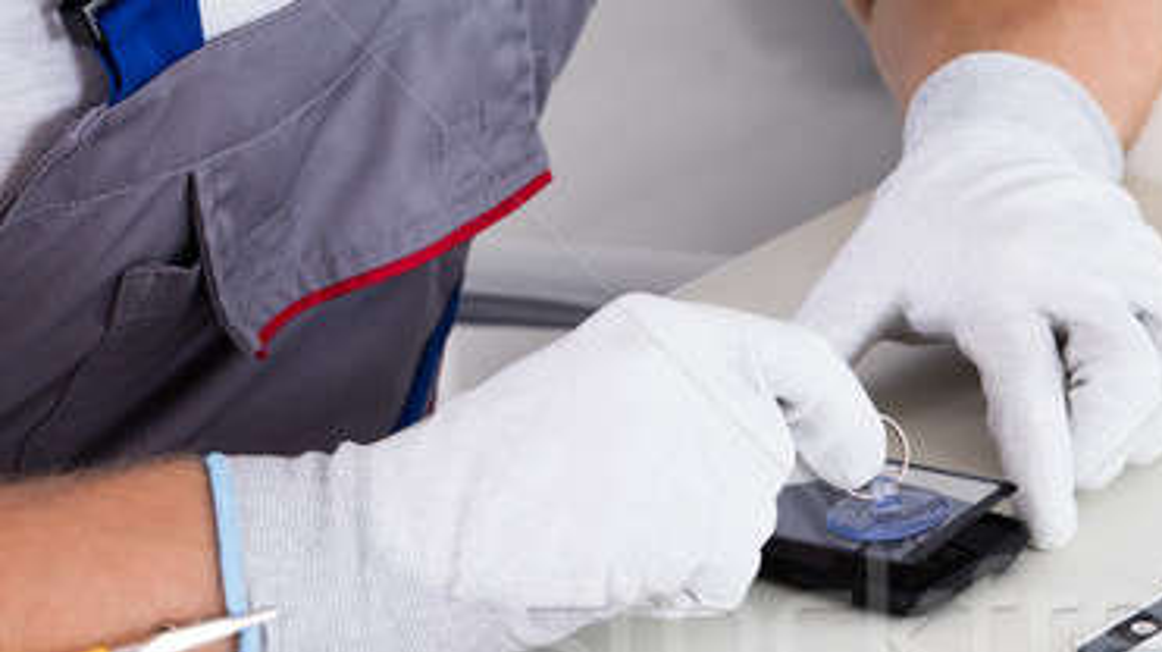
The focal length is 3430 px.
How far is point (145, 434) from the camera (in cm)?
116.4
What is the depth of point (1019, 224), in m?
1.083
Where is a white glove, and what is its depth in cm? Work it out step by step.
Location: (543, 496)
Edge pixels: (249, 597), (856, 383)
Span in the image = √((856 − 249)² + (597 − 383)²) = 644 px
Real span ≈ 17.6 cm
Distance from the camera = focal length × real span ÷ span in the image = 3430 × 17.6 ÷ 644 = 93.7 cm
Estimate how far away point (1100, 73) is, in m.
1.220
